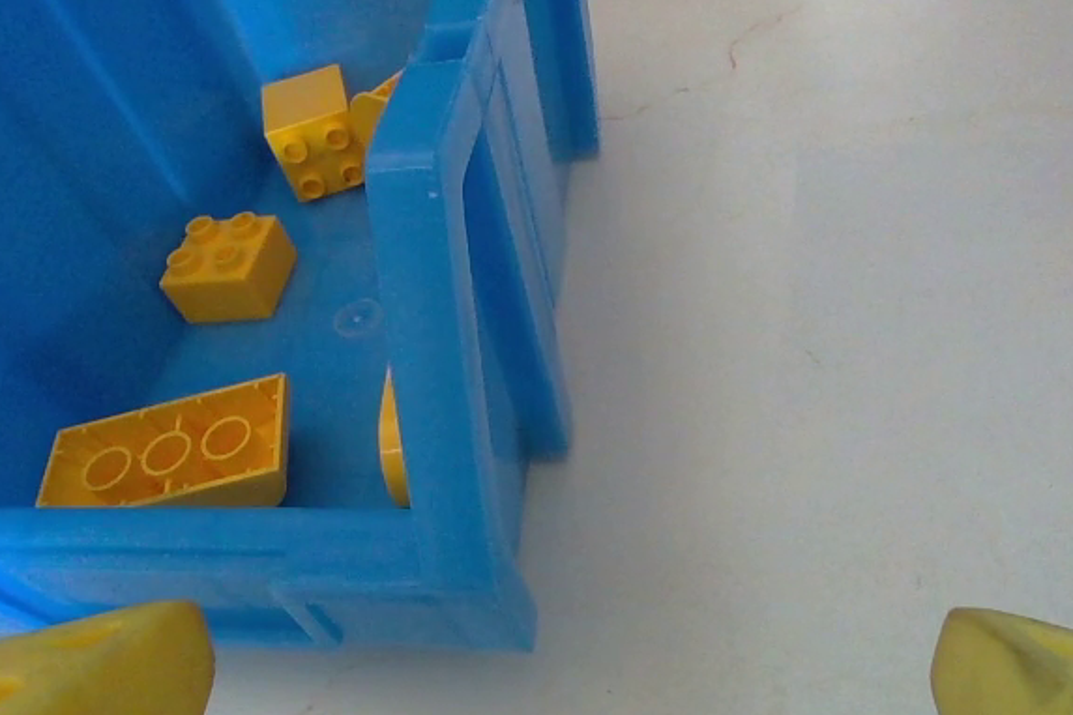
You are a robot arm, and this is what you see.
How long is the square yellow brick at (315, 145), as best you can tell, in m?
roughly 0.046 m

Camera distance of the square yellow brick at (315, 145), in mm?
roughly 271 mm

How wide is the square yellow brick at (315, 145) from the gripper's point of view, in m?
roughly 0.031 m

